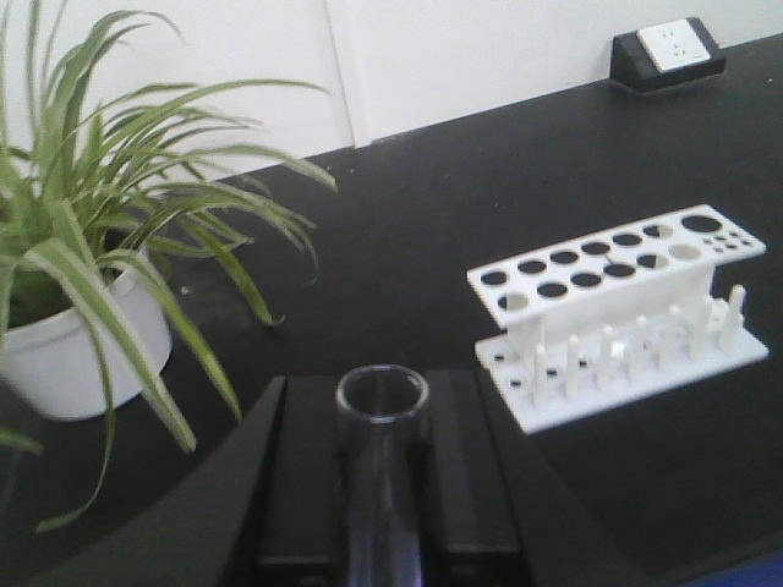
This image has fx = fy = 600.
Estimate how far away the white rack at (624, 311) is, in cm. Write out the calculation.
Actual size ≈ 13.5 cm
Edge pixels: (600, 231), (649, 394)
Apparent size = √((649 - 600)² + (394 - 231)²) = 170 px
Distance = focal length × actual size / apparent size = 600 × 13.5 / 170 = 47.6 cm
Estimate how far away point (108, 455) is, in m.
0.488
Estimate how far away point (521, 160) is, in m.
0.826
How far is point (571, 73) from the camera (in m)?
0.985
